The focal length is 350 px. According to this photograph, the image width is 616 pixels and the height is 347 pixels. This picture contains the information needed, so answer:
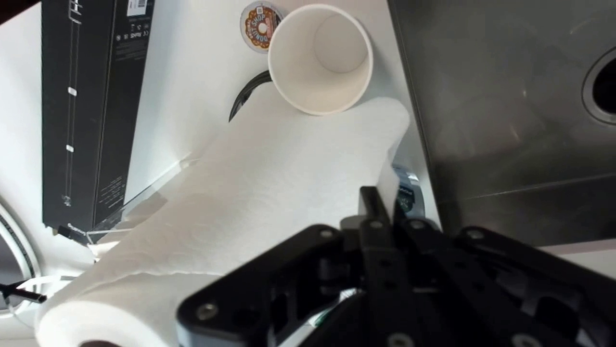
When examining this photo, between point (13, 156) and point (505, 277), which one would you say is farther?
point (13, 156)

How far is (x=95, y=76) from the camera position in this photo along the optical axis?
41.0cm

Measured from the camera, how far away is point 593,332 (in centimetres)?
8.9

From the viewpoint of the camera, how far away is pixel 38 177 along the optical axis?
0.62 metres

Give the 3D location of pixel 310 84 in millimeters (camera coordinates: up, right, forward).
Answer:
(91, 0, 359)

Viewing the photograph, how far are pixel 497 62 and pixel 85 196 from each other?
0.64 meters

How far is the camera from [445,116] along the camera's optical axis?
1.936 ft

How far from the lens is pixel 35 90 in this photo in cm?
53.1

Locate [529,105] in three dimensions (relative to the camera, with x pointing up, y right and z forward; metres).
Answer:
(0.108, 0.342, 0.552)

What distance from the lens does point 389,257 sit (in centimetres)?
10.1

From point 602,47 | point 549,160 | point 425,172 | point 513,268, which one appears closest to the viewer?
point 513,268

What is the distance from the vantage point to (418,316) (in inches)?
3.00

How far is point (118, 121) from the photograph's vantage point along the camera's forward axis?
466mm

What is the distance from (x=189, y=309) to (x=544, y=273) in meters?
0.10

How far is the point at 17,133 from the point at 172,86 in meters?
0.32

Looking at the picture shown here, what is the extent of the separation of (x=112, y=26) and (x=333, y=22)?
23.6cm

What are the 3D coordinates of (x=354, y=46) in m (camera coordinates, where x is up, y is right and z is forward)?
(0.141, 0.048, 0.387)

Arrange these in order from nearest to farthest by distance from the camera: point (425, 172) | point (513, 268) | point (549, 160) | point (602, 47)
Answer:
point (513, 268), point (425, 172), point (602, 47), point (549, 160)

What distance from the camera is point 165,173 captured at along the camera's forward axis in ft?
1.79

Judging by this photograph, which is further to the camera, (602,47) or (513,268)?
(602,47)

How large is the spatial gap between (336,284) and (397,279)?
0.04 m

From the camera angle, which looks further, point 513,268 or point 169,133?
point 169,133

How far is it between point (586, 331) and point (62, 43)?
50.4 centimetres
